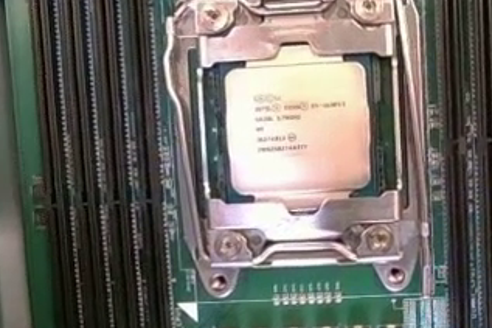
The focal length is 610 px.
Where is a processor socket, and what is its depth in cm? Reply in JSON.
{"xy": [295, 87], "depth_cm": 18.1}
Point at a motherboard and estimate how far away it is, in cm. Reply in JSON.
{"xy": [424, 76], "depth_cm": 18.3}
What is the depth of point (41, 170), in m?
0.194
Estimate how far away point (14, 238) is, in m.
0.197
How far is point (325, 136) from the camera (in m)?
0.182
